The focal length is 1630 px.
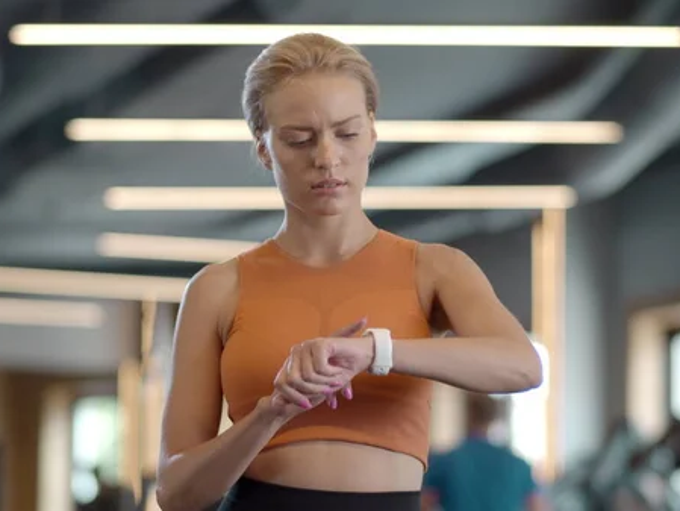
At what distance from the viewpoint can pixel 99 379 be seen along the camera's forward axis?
16.0m

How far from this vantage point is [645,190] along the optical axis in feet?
33.2

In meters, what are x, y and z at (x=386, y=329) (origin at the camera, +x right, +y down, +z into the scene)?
(0.04, 0.06, 1.33)

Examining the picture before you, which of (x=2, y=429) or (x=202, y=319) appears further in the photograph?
(x=2, y=429)

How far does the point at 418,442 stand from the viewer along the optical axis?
4.67 ft

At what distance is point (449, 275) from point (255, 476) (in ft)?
0.80

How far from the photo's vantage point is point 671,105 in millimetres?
7656

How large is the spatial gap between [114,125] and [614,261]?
3.88 metres

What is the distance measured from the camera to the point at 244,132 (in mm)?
8417

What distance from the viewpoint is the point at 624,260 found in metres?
10.6

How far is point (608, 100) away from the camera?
813 cm

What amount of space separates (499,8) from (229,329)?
5.19 metres

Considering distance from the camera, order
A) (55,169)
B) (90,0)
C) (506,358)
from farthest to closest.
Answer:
(55,169)
(90,0)
(506,358)

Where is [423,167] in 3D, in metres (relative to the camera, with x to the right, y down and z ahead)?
(0.51, -0.53, 9.91)

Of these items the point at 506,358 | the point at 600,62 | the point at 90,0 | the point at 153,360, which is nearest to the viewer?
the point at 506,358

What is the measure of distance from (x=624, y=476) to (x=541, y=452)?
7.95 ft

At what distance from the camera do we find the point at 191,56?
742 centimetres

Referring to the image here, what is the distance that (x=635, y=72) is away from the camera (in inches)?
299

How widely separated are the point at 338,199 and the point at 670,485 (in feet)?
22.2

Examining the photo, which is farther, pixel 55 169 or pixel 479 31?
pixel 55 169

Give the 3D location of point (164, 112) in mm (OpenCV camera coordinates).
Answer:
(-880, -713, 8172)

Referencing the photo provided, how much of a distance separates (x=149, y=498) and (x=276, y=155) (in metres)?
2.87

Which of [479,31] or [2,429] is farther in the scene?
[2,429]
